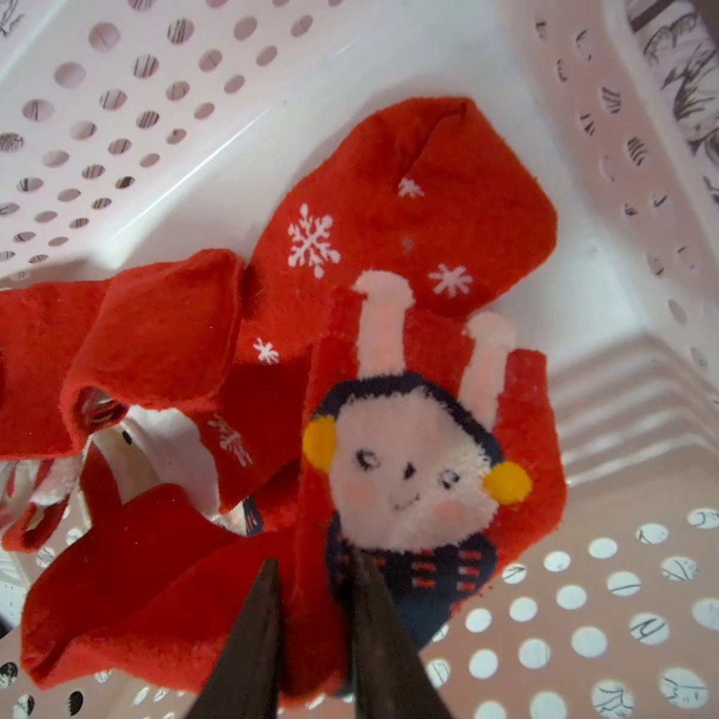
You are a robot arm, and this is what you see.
Which way does the red socks at [403, 205] have to go in the picture to reach the white basket at [311, 80]? Up or down?
A. down B. up
B
To come in line with the stationary gripper, must the red socks at [403, 205] move to the left?
A. No B. Yes
B
